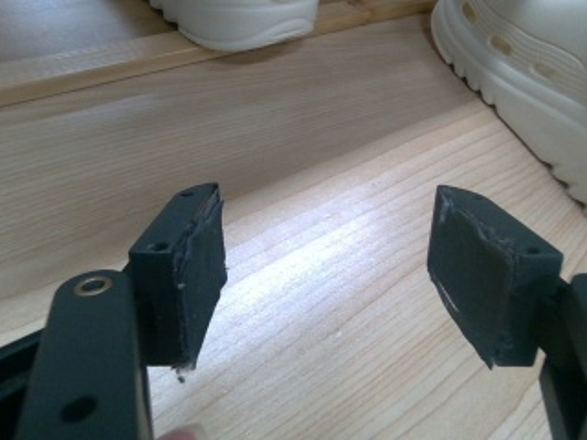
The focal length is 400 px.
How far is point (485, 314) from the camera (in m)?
0.086
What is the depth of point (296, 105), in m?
0.236
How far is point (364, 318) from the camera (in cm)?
16.8
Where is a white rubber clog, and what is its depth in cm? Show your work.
Position in the image: (228, 24)
Edges: (178, 25), (312, 25)
Size in the image = 312 - 178 = 134 px
Real size: about 7.8 cm
Distance = focal length * real size / size in the image = 400 * 7.8 / 134 = 23.3 cm
